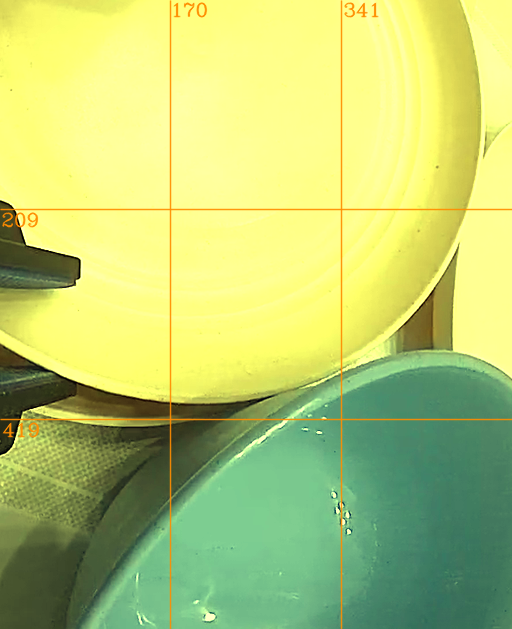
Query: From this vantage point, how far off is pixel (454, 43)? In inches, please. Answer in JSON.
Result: {"answer_in": 6.8}
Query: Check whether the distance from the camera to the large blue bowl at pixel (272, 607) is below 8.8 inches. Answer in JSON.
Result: {"answer": true}
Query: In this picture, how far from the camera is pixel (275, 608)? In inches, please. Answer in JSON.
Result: {"answer_in": 6.9}
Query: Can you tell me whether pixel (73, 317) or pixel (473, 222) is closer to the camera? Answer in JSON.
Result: {"answer": "pixel (73, 317)"}
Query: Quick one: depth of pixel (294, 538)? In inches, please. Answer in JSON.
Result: {"answer_in": 6.9}
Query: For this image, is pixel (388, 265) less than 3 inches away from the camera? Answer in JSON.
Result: {"answer": false}
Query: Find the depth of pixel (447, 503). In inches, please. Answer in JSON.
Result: {"answer_in": 6.5}
